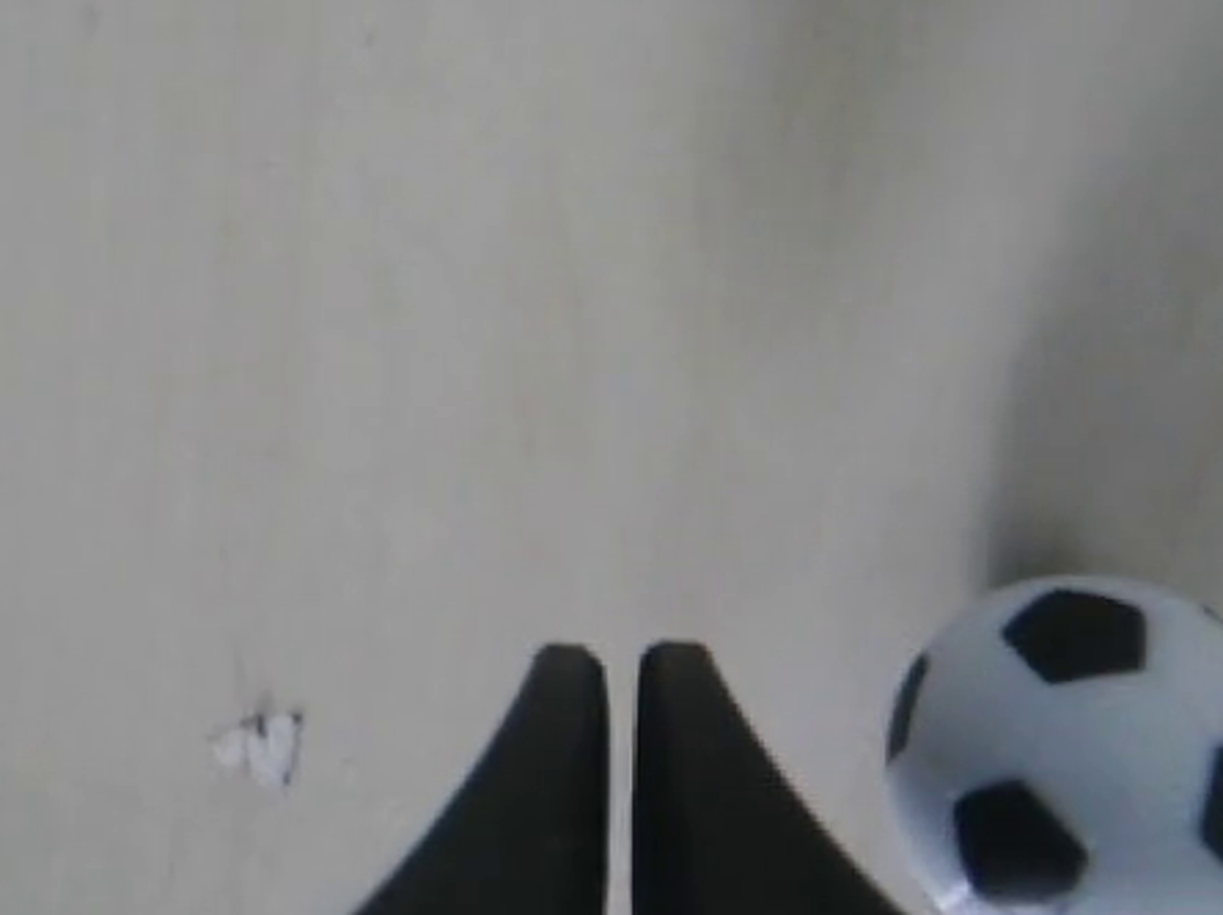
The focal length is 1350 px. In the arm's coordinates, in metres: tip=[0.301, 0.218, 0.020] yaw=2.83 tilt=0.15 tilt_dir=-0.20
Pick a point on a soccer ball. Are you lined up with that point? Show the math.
Soccer ball: pixel (1100, 754)
Going straight down, the gripper lands at: (651, 619)
Offset right in the picture ~ 0.037 m
Offset up in the picture ~ 0.012 m (as if seen from straight overhead; perspective puts the point's pixel below the landing spot)
Picture right, in the arm's axes = (cos(yaw), sin(yaw)) = (cos(2.83), sin(2.83)) = (-0.952, 0.307)
Picture up, in the arm's axes = (-sin(yaw), cos(yaw)) = (-0.307, -0.952)
Move = offset right * picture right + offset up * picture up = 0.037 * (-0.952, 0.307) + 0.012 * (-0.307, -0.952) = (-0.039, 0.000) m
Target = tip + move = (0.301, 0.218) + (-0.039, 0.000) = (0.262, 0.218) m
Distance to move = sqrt((-0.039)**2 + 0.000**2) = 0.039 m
Lined up (within 0.02 m)? 0.039 >= 0.02, so no
